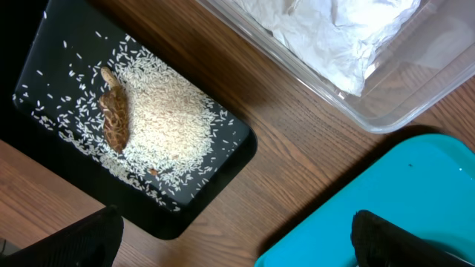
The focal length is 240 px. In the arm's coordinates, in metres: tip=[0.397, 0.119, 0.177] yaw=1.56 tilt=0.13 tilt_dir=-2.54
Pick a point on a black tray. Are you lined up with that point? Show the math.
Black tray: at (71, 23)
Going straight down, the gripper lands at: (250, 109)
Offset right in the image: about -0.187 m
Offset up in the image: about 0.085 m
Image right, in the arm's axes = (cos(yaw), sin(yaw)) = (cos(1.56), sin(1.56)) = (0.011, 1.000)
Image up, in the arm's axes = (-sin(yaw), cos(yaw)) = (-1.000, 0.011)
Move = offset right * image right + offset up * image up = -0.187 * (0.011, 1.000) + 0.085 * (-1.000, 0.011) = (-0.087, -0.186) m
Target = tip + move = (0.397, 0.119) + (-0.087, -0.186) = (0.310, -0.067) m
Distance to move = sqrt((-0.087)^2 + (-0.186)^2) = 0.205 m
Lined up (within 0.02 m)? 0.205 >= 0.02, so no
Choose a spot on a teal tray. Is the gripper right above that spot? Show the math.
Teal tray: at (414, 188)
Going straight down, the gripper lands at: (250, 109)
Offset right in the image: about 0.194 m
Offset up in the image: about -0.088 m
Image right, in the arm's axes = (cos(yaw), sin(yaw)) = (cos(1.56), sin(1.56)) = (0.011, 1.000)
Image up, in the arm's axes = (-sin(yaw), cos(yaw)) = (-1.000, 0.011)
Move = offset right * image right + offset up * image up = 0.194 * (0.011, 1.000) + (-0.088) * (-1.000, 0.011) = (0.090, 0.193) m
Target = tip + move = (0.397, 0.119) + (0.090, 0.193) = (0.487, 0.312) m
Distance to move = sqrt(0.090^2 + 0.193^2) = 0.213 m
Lined up (within 0.02 m)? 0.213 >= 0.02, so no
